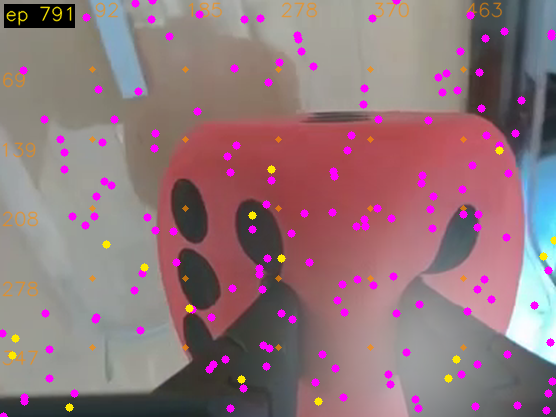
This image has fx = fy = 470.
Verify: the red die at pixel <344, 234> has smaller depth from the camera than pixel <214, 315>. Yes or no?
yes
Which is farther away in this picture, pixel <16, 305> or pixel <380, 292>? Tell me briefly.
The more distant is pixel <16, 305>.
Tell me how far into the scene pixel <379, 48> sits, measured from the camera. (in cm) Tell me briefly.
I'd estimate 20.1 centimetres.
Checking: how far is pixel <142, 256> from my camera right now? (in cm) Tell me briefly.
About 19.8 centimetres from the camera.
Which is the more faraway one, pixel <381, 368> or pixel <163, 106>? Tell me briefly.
Pixel <163, 106> sits farther back.
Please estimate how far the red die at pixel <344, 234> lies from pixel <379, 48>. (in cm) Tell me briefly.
About 13.6 centimetres, straight-line.
